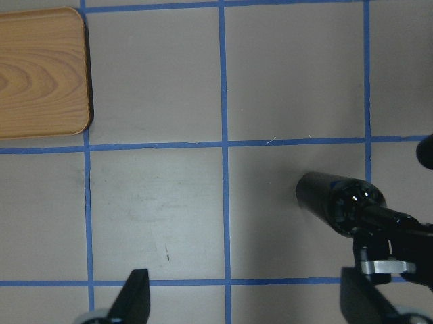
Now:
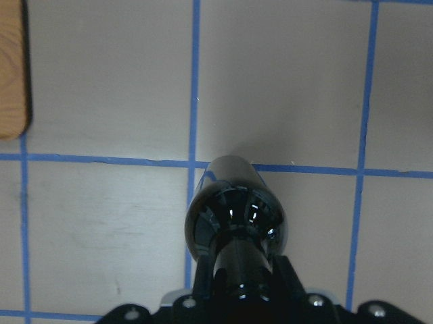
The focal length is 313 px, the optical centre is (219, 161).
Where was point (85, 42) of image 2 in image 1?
[134, 52]
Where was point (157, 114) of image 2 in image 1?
[193, 105]
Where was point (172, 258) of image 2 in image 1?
[213, 225]
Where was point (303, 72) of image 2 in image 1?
[311, 61]
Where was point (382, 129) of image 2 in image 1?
[383, 102]
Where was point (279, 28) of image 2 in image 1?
[288, 28]
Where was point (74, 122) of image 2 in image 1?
[126, 116]
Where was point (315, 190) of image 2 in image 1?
[331, 158]
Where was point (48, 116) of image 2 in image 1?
[106, 113]
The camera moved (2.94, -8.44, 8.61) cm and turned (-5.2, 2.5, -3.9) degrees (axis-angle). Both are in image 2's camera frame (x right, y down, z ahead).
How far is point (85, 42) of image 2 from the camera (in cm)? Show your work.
In image 1: (134, 52)
Lens distortion: small
Corrected for the turn = (134, 52) rotated by (5.2, -2.5, 3.9) degrees = (125, 11)
Disparity in x = 125 - 85 = 40 px
Pixels from centre = 125 - 219 = -94 px
Depth = (focal length · move right - pixels from centre · move ahead) / disparity = (313 · 2.94 - (-94) · 8.61) / 40 = (920.22 - (-809.34)) / 40 = 1729.56 / 40 = 43.2 cm
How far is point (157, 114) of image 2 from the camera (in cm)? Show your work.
In image 1: (193, 105)
Lens distortion: small
Corrected for the turn = (193, 105) rotated by (5.2, -2.5, 3.9) degrees = (183, 73)
Disparity in y = 73 - 114 = -41 px
Pixels from centre = 73 - 161 = -88 px
Depth = (focal length · move down - pixels from centre · move ahead) / disparity = (313 · (-8.44) - (-88) · 8.61) / (-41) = (-2641.72 - (-757.68)) / (-41) = -1884.04 / (-41) = 46.0 cm
